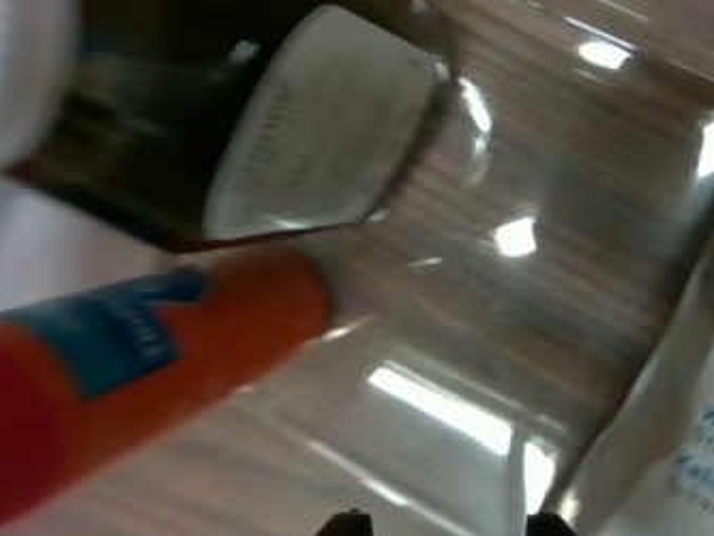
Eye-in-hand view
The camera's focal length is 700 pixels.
distance camera to the surface at column 316, row 395 (millimetres): 167
distance camera to the surface at column 303, row 82 (millimetres): 90
distance camera to the surface at column 271, row 174 (millimetres): 94
